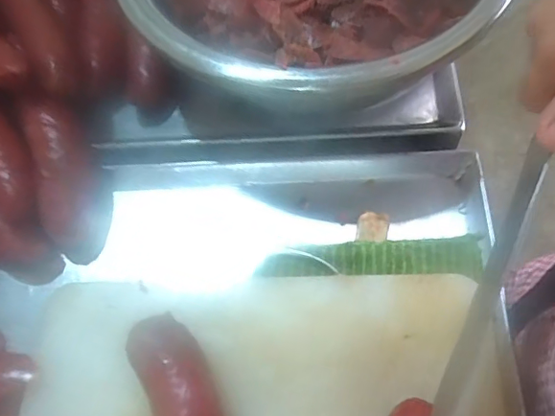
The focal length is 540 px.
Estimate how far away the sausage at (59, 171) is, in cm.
38.5
